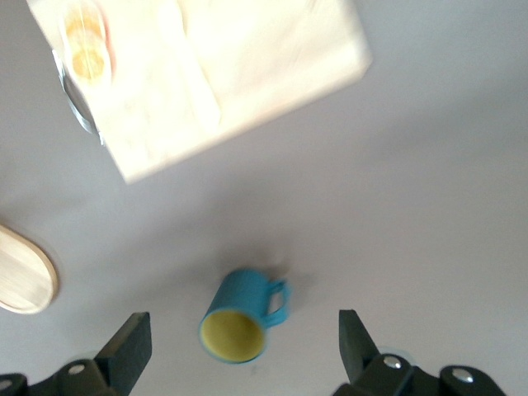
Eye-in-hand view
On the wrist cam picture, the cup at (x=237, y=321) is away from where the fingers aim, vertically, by 10.8 centimeters down.
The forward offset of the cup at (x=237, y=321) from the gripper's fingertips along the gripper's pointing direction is 20.1 centimeters.
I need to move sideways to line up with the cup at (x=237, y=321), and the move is 2.1 centimeters left.
